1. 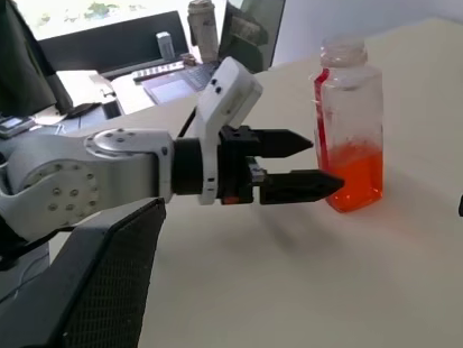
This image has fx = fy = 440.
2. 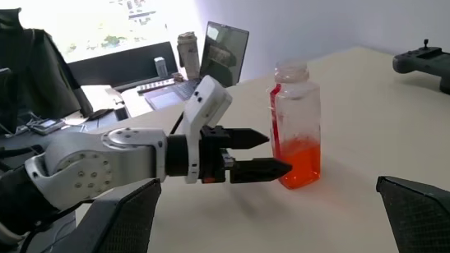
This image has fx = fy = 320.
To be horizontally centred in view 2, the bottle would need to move left.
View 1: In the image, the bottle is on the right.
